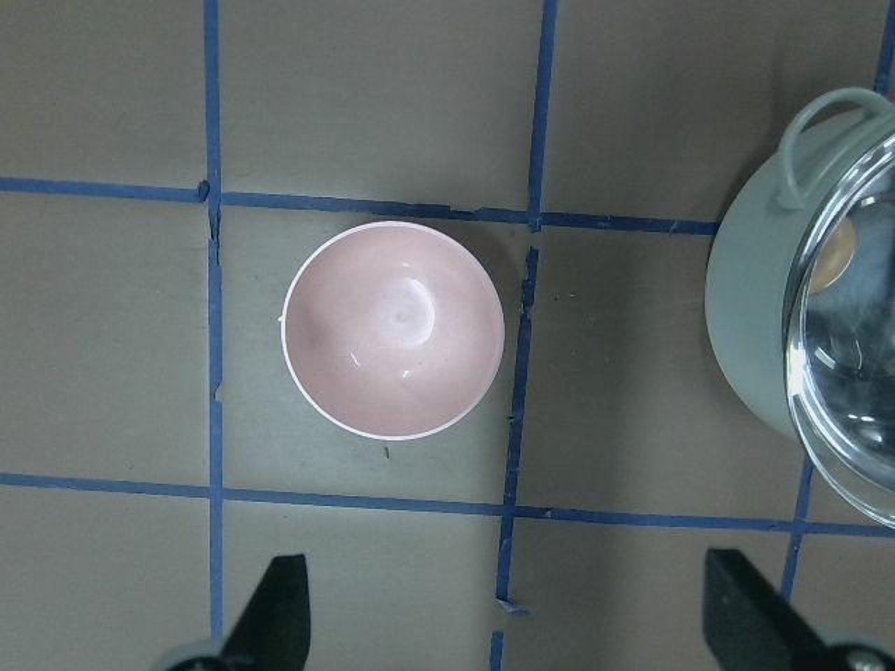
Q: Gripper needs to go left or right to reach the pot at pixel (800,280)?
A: Right
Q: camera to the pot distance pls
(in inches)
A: 14.2in
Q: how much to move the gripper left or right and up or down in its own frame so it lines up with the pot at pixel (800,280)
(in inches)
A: 7.1in to the right, 2.6in up
